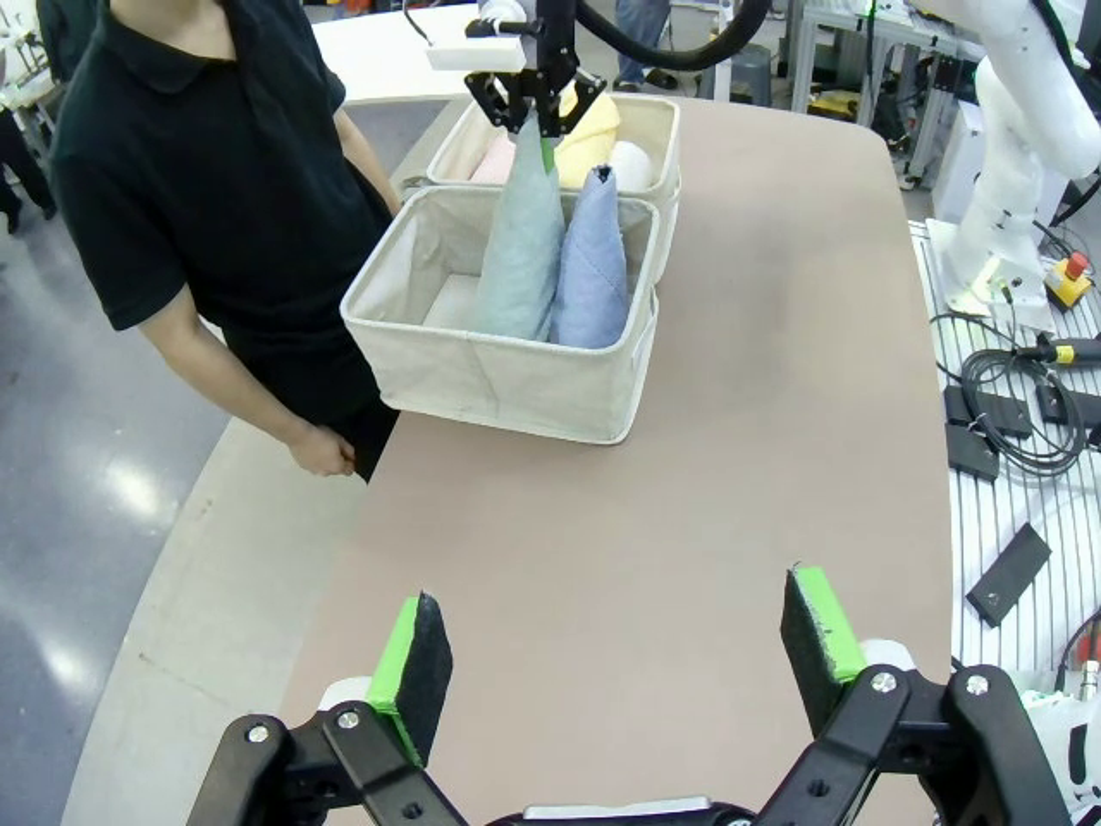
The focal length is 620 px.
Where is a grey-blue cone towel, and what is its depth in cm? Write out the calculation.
Position in the image: (594, 258)
Opposite edges: (562, 252), (626, 260)
Apparent size = sqrt((626 - 562)**2 + (260 - 252)**2) = 64 px
Real size ~ 6.4 cm
Depth = focal length * real size / apparent size = 620 * 6.4 / 64 = 62.0 cm
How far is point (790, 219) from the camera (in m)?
0.795
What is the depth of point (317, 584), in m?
1.507
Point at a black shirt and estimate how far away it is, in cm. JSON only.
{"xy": [207, 155], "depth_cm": 54.0}
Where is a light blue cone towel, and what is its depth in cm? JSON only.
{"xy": [522, 250], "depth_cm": 58.4}
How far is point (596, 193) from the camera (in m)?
0.556
